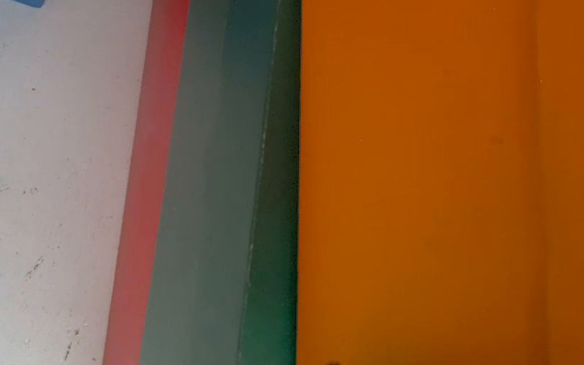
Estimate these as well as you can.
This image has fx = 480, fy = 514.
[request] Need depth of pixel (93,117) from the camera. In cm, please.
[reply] 33.7 cm
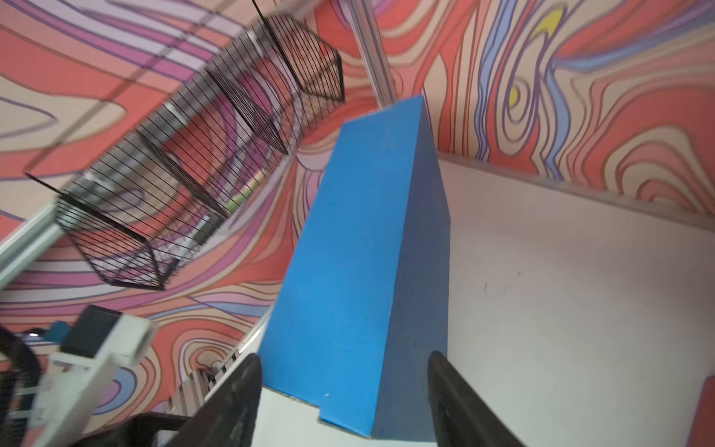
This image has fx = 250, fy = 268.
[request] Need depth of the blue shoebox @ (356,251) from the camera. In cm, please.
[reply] 19.4 cm
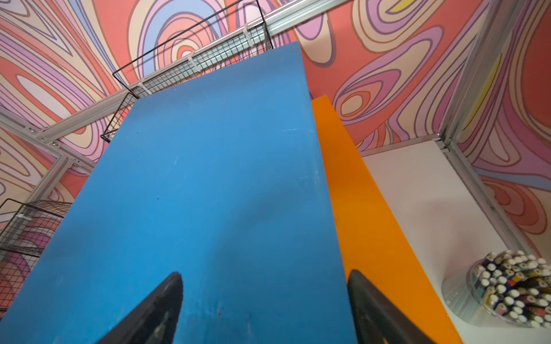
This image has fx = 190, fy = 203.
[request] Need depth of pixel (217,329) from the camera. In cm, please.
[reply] 9.8 cm
